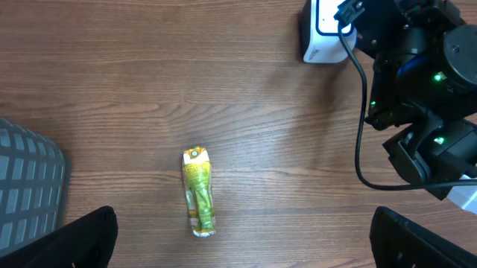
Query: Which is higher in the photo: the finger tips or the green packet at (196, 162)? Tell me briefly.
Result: In the photo, the green packet at (196, 162) appears higher than the finger tips.
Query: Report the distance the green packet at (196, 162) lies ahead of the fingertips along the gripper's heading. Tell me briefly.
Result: About 24.9 cm.
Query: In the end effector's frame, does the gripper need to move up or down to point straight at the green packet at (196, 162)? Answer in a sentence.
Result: It's down.
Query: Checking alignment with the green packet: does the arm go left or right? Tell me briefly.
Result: Left.
